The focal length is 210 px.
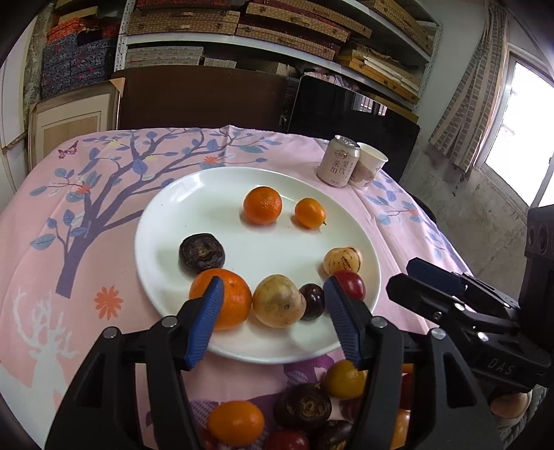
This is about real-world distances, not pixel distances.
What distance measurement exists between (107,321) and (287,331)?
0.159 meters

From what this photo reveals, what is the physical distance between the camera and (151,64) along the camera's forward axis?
66.6cm

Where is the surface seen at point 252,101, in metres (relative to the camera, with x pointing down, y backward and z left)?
(-0.629, -0.921, 0.107)

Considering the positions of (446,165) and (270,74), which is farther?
(446,165)

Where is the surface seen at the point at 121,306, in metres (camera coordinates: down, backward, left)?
(0.069, -0.143, 0.134)

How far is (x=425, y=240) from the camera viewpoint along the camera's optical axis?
32.2 cm

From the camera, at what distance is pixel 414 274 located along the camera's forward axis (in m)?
0.155

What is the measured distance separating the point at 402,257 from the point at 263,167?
0.282 meters

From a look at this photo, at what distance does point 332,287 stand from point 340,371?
81 millimetres

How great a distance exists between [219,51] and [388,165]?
1.279 meters

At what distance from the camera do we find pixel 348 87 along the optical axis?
108.0 centimetres

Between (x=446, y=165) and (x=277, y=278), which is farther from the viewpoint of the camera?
(x=446, y=165)

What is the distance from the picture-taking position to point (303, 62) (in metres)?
0.931

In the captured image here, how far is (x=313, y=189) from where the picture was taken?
0.304 metres

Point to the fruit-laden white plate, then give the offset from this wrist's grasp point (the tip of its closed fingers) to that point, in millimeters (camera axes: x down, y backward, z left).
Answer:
[180, 215], offset (-50, -92, 104)

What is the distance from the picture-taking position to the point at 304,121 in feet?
3.233

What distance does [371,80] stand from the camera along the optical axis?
0.972m
